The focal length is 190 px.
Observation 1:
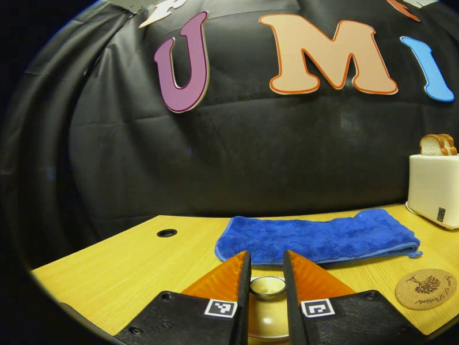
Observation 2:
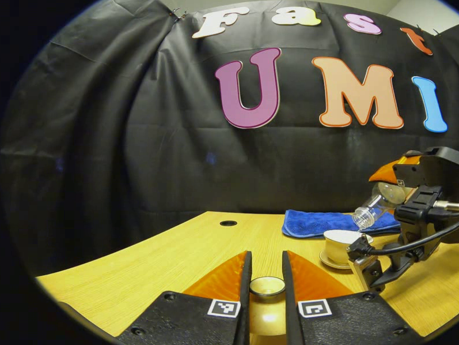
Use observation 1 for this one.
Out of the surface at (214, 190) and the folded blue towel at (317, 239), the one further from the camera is the surface at (214, 190).
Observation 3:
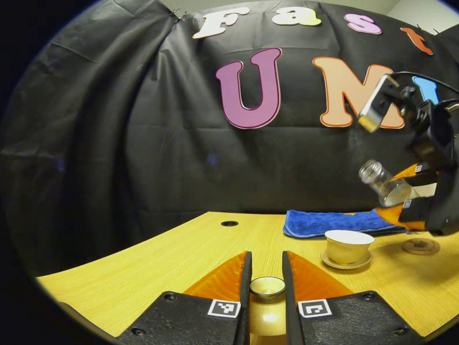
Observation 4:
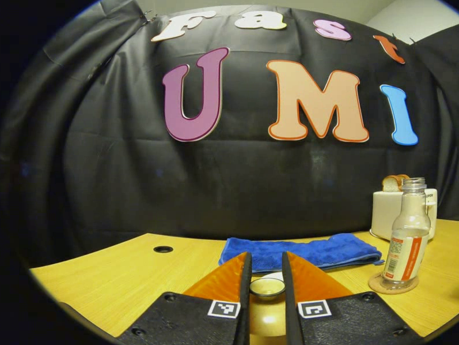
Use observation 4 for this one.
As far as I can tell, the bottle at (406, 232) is 0.142 m from the camera.
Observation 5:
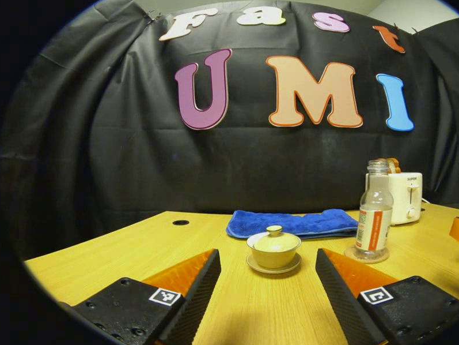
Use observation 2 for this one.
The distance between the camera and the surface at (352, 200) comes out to 0.525 m.
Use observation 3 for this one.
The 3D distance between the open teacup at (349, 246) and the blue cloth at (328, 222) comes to 0.166 m.
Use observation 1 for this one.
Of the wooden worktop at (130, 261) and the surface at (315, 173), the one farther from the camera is the surface at (315, 173).
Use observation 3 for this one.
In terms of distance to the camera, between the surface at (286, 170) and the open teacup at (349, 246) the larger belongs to the surface at (286, 170).
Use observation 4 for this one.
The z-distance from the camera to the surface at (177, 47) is 0.591 m.
